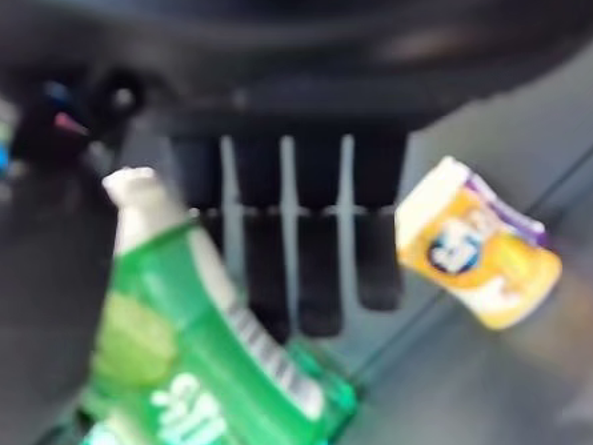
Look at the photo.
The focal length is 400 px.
> the depth at the spot at 241,15? (in millimetres) Number only.
46
> the depth at the spot at 1,243? (in millimetres) Number only.
54
> the depth at the spot at 71,425? (in millimetres) Number only.
78
